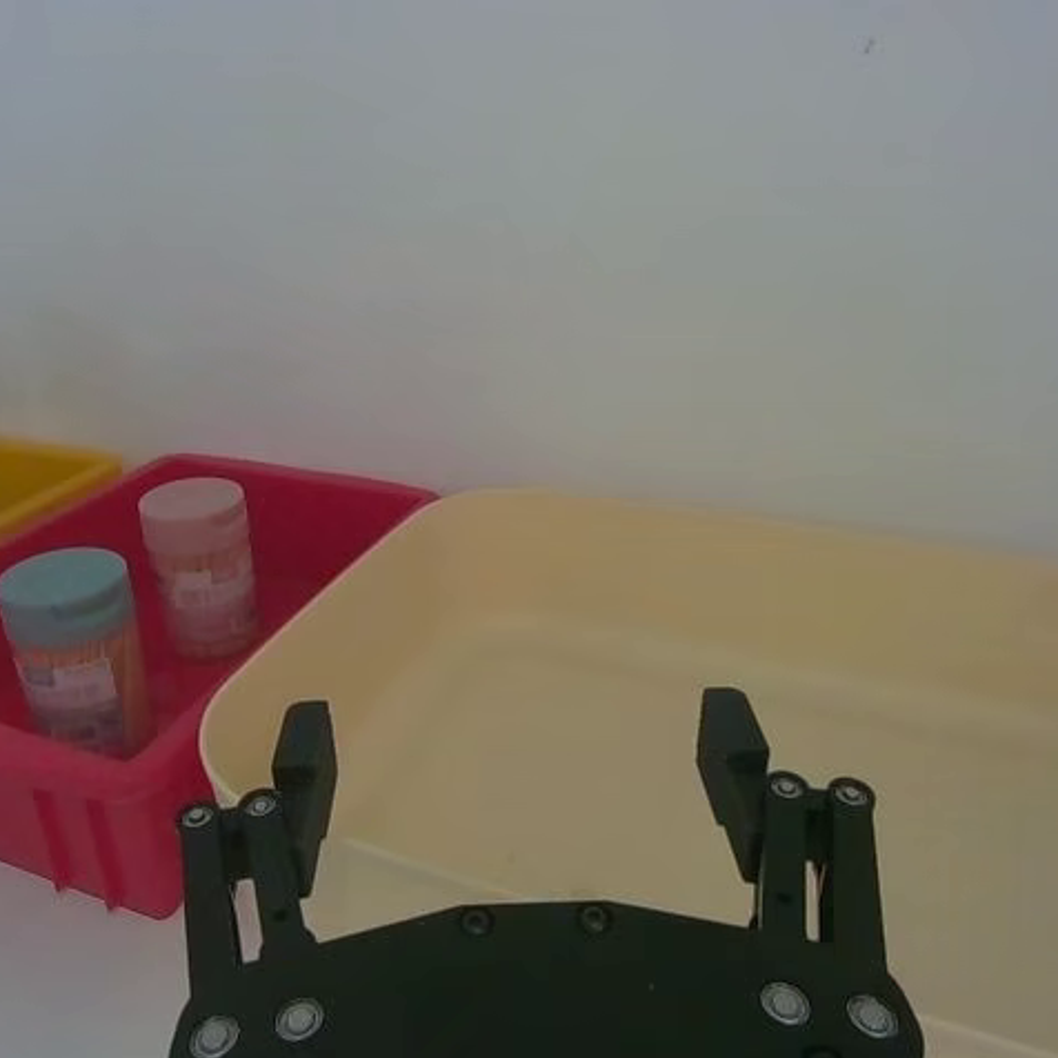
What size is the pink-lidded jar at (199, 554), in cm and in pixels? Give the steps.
Actual span ≈ 8.9 cm
Endpoints: (187, 478), (216, 656)
Span in pixels = √((216 - 187)² + (656 - 478)²) = 180 px
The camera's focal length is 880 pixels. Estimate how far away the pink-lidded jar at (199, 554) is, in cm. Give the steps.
Distance = focal length · actual span / span in pixels = 880 · 8.9 / 180 = 43.5 cm
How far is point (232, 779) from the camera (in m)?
0.277
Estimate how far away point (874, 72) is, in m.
0.337
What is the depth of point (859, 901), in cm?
12.8
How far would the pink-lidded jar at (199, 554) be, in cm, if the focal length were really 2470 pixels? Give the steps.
Distance = focal length · actual span / span in pixels = 2470 · 8.9 / 180 = 122.1 cm
